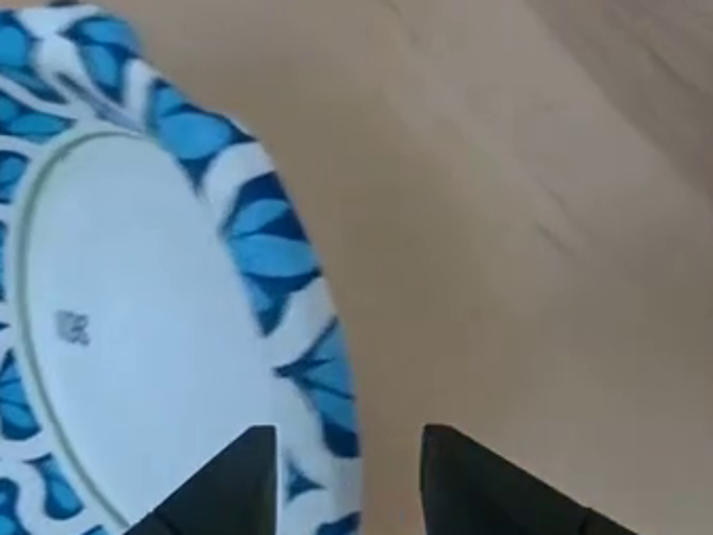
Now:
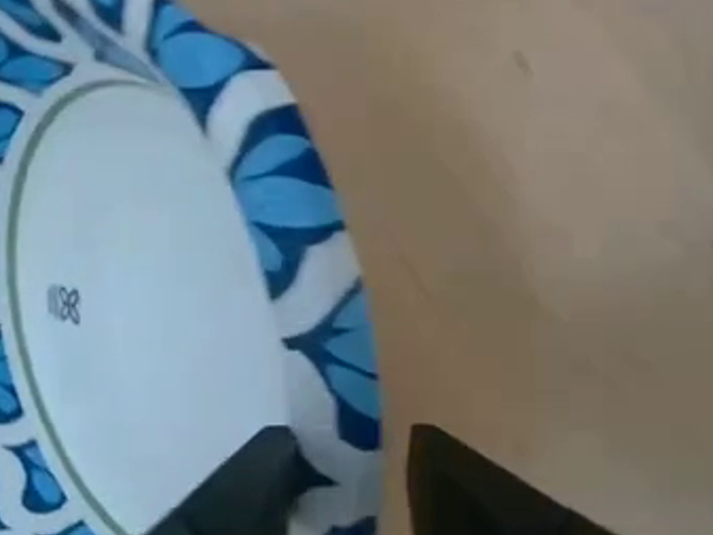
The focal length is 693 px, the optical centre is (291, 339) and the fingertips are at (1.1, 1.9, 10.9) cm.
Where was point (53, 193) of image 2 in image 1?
[58, 231]
